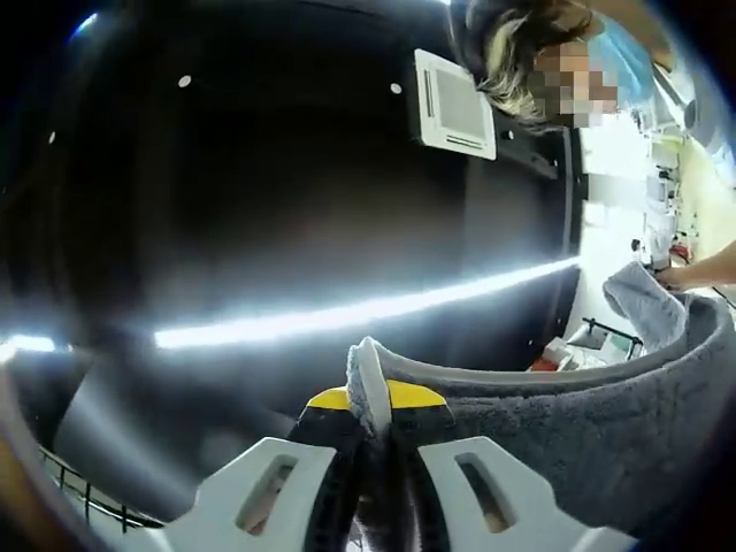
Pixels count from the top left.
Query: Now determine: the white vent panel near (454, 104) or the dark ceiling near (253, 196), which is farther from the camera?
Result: The white vent panel.
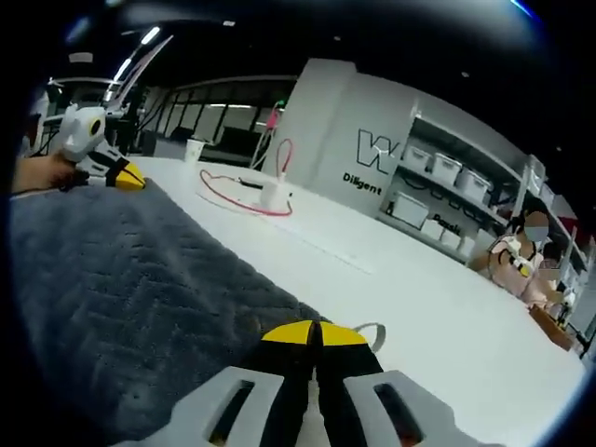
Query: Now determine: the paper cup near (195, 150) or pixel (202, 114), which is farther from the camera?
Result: Pixel (202, 114).
